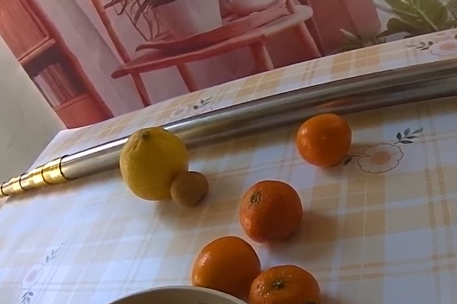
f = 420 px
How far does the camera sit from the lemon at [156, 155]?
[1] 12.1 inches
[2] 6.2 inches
[1]
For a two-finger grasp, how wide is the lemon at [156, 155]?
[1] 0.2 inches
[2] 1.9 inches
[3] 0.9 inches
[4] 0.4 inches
[2]
